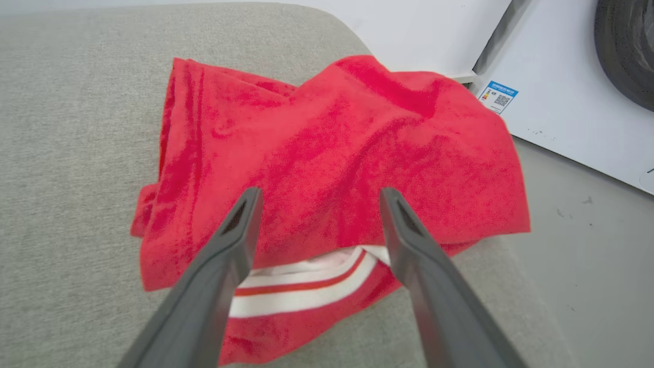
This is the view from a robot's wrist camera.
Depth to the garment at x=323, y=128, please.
6.4 inches
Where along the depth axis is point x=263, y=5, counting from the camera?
13.7 inches
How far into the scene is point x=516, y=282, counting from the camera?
6.8 inches
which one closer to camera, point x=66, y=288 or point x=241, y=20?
Point x=66, y=288
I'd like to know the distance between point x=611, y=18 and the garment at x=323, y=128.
29.6 inches
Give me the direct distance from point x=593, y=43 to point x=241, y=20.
30.7 inches
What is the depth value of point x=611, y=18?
21.9 inches
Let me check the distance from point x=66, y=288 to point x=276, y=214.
4.0 inches
